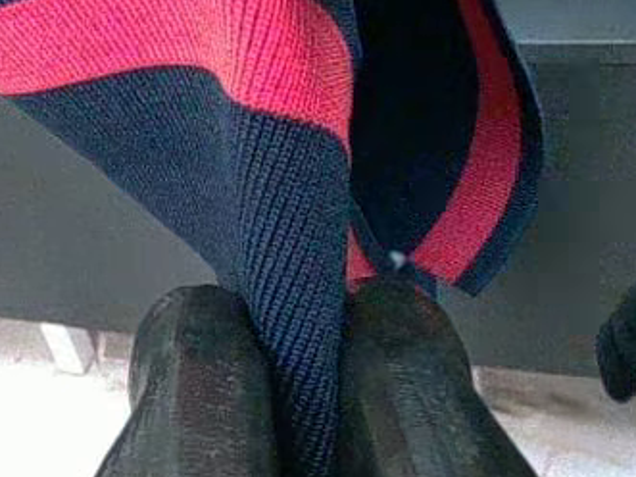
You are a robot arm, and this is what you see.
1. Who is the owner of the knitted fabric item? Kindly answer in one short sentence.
The photo does not show who owns the knitted fabric item.
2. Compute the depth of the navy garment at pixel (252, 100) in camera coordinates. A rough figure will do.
0.07 m
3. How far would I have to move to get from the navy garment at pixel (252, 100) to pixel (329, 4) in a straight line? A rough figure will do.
0.01 m
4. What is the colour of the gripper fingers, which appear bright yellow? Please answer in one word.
Black
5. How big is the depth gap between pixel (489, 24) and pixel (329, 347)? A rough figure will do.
0.04 m
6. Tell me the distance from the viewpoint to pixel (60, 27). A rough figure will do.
0.09 m
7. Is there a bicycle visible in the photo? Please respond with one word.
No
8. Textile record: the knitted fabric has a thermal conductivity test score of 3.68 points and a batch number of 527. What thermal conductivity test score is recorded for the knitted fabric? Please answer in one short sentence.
The recorded thermal conductivity test score is 3.68 points.
